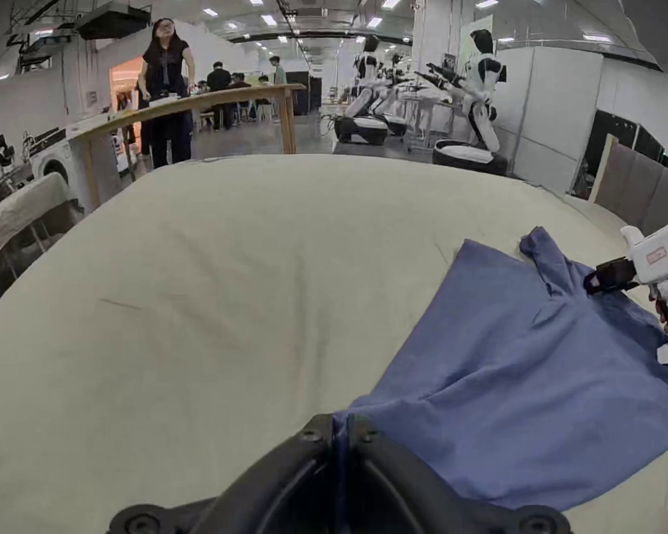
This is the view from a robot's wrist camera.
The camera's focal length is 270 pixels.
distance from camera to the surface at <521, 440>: 13.8 cm
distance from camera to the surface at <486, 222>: 51.3 cm
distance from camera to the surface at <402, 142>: 380.5 cm
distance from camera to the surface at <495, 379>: 17.6 cm
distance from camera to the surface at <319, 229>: 44.4 cm
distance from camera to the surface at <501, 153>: 297.6 cm
